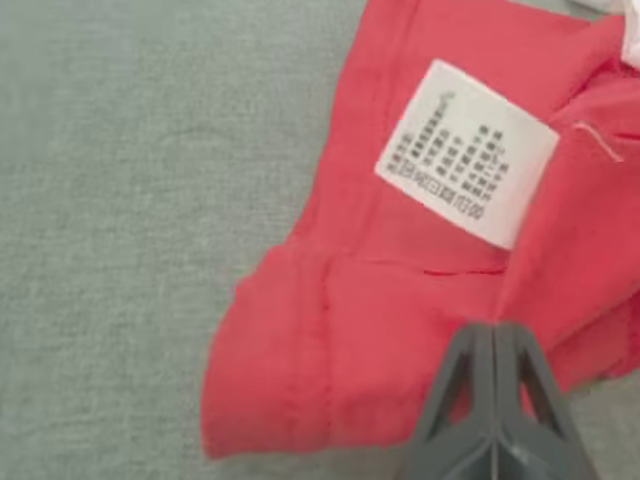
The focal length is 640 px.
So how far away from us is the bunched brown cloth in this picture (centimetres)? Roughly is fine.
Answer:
Can't see any bunched brown cloth
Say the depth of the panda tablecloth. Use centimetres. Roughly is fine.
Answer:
Panda tablecloth not visible
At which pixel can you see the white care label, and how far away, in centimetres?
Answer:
(465, 151), 14 centimetres
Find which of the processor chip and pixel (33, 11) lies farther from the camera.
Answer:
No processor chip visible
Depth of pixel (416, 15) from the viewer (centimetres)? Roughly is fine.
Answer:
26
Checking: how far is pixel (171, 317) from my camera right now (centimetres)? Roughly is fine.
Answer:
17
